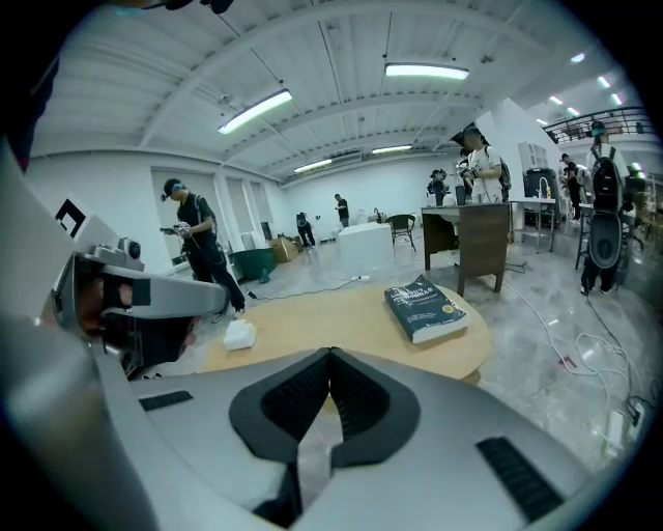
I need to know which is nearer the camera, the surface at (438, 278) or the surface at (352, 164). surface at (438, 278)
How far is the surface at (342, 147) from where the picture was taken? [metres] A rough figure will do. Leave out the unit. 3.5
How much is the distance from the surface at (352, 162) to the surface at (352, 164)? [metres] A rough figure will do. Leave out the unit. 0.1
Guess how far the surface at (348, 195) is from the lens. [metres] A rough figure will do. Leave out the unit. 4.7
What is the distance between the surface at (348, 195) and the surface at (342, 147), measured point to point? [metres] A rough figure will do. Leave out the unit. 1.5
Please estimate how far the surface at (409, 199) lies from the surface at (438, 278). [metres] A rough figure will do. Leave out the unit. 4.0
